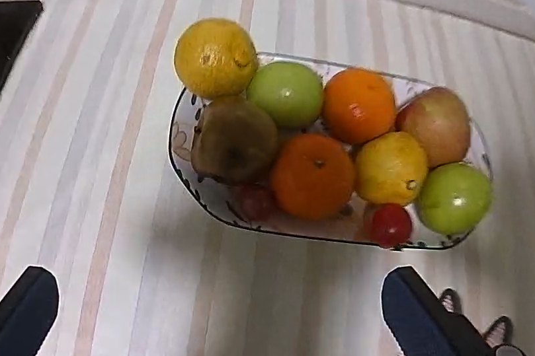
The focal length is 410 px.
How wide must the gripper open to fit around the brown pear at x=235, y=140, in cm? My estimate is 5.7 cm.
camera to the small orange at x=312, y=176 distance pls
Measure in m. About 0.268 m.
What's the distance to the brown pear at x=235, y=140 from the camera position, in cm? Maybe 26.3 cm.
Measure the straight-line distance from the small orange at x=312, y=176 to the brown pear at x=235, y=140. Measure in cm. The distance is about 5.8 cm.
